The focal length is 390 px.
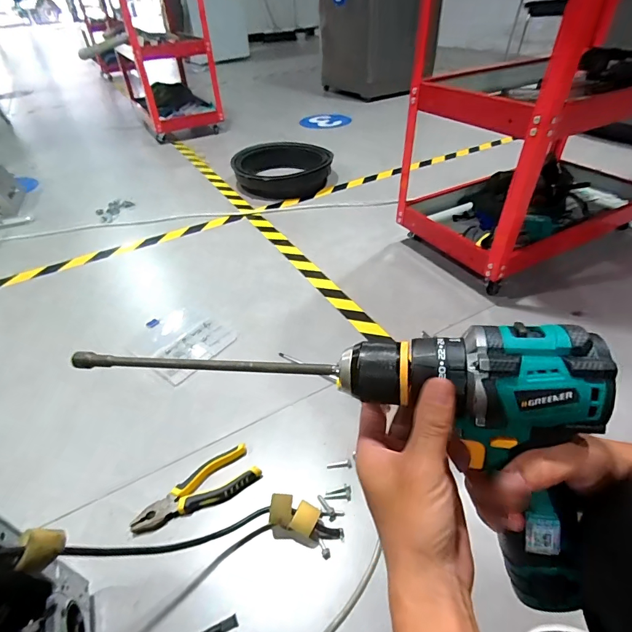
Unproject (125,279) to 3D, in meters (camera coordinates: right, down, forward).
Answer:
(-0.530, -0.102, 1.084)

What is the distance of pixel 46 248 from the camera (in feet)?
3.945

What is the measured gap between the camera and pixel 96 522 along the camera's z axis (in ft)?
1.889

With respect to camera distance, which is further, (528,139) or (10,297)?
(10,297)

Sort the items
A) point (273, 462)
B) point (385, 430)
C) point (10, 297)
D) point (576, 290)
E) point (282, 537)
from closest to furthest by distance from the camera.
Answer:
1. point (385, 430)
2. point (282, 537)
3. point (273, 462)
4. point (576, 290)
5. point (10, 297)

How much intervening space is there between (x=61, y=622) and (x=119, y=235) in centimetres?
109.4

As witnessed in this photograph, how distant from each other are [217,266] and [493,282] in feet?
2.391

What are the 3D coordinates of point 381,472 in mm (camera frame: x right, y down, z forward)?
(41, 97, 242)

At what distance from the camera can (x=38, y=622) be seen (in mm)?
420

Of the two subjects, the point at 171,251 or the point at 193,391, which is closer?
the point at 193,391

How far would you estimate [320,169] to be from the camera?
1.384m

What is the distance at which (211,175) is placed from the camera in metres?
1.585

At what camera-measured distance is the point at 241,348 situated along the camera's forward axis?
844mm

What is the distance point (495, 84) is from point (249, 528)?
1220mm

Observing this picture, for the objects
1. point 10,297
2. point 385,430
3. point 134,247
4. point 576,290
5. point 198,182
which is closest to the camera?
point 385,430

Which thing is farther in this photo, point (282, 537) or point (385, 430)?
point (282, 537)

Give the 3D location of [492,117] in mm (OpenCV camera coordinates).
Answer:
(329, -370, 727)

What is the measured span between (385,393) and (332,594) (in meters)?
0.389

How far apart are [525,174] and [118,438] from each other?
89.4cm

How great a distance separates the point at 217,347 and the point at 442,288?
56.6 cm

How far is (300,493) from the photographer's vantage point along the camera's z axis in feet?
2.000

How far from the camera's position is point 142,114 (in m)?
2.186

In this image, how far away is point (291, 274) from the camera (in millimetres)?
1051
